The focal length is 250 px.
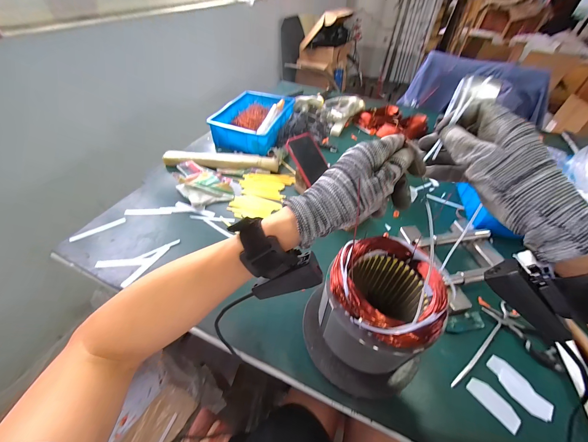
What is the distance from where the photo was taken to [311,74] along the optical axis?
65.36 inches

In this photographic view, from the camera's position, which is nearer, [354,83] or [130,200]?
[130,200]

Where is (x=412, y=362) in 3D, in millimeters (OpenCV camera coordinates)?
(190, 225, 397)

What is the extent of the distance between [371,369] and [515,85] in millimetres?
1138

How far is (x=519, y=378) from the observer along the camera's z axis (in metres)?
0.391

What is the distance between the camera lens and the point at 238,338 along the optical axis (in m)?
0.411

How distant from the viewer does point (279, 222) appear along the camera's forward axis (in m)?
0.207

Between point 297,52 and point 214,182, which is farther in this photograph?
point 297,52

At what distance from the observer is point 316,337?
412 mm

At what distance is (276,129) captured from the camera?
802mm

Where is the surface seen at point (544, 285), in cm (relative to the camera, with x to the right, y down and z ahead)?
(20.9, 5.4, 20.8)

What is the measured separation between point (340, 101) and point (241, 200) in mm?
585

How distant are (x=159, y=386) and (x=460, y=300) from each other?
87.5 centimetres

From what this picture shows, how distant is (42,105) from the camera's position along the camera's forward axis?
2.679ft

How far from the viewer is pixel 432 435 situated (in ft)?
1.183

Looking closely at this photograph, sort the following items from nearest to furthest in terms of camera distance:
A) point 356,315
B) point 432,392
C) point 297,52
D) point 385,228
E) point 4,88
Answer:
point 356,315, point 432,392, point 385,228, point 4,88, point 297,52

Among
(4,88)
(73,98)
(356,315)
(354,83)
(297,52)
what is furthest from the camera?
(354,83)

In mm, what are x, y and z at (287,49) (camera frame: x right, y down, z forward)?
(-45, -1187, 1720)

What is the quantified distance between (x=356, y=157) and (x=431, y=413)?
15.92 inches

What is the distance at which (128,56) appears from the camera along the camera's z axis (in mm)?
1038

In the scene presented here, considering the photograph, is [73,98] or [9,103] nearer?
[9,103]

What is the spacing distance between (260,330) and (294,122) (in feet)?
2.086

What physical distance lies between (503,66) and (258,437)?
1.351m
